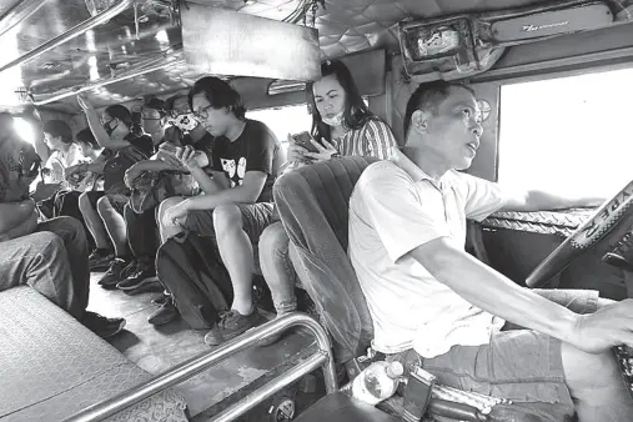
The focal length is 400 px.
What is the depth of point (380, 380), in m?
1.313
